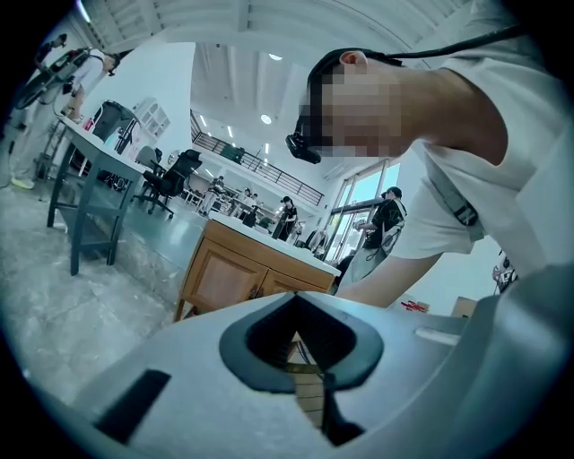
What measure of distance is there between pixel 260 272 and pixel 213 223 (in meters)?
0.26

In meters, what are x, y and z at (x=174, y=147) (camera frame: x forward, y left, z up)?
(3.257, 3.821, 2.624)

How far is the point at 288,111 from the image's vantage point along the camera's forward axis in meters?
5.32

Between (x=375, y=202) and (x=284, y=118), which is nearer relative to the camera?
(x=375, y=202)

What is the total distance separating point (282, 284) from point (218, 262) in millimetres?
263

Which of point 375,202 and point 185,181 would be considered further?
point 375,202

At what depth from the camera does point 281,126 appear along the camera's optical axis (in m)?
6.33

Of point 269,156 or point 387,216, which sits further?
point 269,156

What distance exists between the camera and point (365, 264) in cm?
118.2

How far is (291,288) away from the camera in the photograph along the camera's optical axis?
52.3 centimetres

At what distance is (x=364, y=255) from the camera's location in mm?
1244

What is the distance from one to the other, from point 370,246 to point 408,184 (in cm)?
254.6

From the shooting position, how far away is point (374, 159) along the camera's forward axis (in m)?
4.30

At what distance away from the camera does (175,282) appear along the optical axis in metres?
0.74

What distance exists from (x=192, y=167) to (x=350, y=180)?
20.418 feet

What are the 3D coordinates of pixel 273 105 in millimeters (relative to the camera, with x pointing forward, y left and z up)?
(5249, 827, 5943)

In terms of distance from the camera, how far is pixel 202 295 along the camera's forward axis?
1.469ft

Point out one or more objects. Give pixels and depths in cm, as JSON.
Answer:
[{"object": "cabinet", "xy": [239, 274], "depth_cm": 48.2}]
